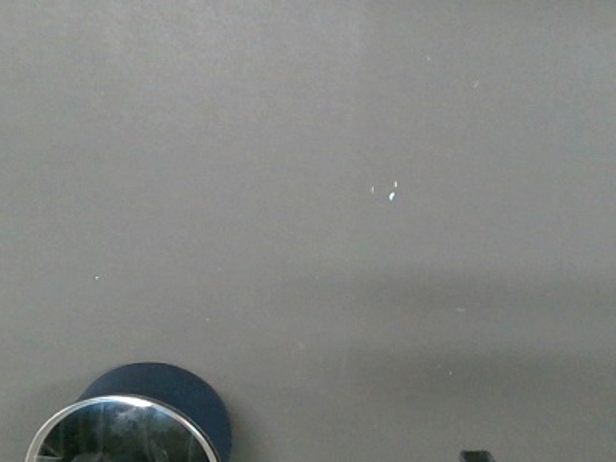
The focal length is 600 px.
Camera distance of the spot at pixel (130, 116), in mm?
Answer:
About 538 mm
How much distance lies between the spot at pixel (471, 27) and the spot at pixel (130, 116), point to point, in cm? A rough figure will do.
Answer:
About 31 cm
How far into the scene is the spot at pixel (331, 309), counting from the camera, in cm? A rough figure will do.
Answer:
About 57 cm
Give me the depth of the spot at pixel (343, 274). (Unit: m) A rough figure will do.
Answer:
About 0.56 m
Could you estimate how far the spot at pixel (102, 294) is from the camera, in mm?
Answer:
About 570 mm
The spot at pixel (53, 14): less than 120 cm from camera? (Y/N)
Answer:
Y
